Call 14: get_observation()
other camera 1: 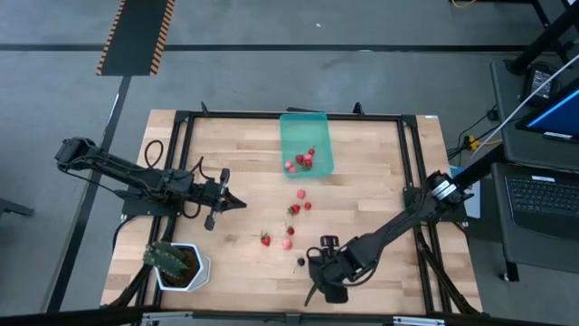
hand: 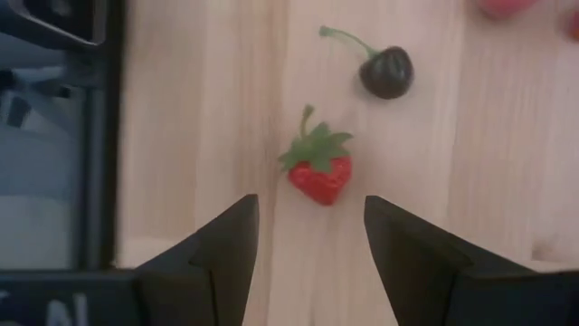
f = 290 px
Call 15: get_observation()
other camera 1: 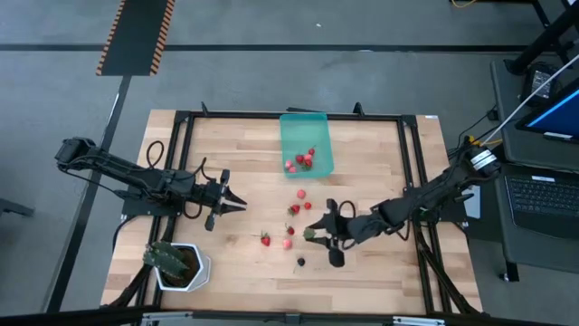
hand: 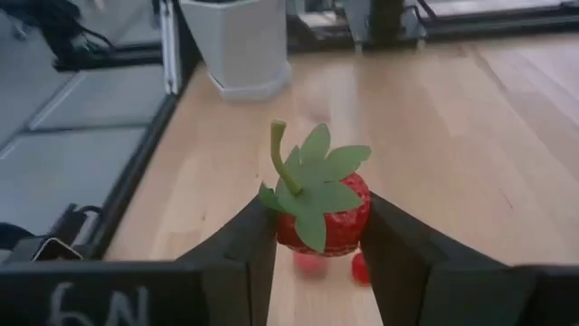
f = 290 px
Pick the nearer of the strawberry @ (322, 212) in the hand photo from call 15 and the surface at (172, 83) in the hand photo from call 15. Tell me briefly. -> Pretty sure it's the strawberry @ (322, 212) in the hand photo from call 15.
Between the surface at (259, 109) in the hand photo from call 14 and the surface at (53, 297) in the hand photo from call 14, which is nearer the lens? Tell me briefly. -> Pretty sure it's the surface at (53, 297) in the hand photo from call 14.
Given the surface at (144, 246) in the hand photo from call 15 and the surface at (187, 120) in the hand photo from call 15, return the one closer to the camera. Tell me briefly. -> The surface at (144, 246) in the hand photo from call 15, by the look of it.
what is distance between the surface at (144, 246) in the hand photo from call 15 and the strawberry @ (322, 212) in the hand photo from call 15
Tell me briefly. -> Estimated: 26.6cm.
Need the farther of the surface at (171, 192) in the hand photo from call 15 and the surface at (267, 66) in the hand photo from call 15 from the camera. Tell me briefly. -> The farther one is the surface at (267, 66) in the hand photo from call 15.
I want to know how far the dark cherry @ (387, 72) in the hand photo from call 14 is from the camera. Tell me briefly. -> 14.0cm.
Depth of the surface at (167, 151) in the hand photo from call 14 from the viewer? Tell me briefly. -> Close to 17.2cm.
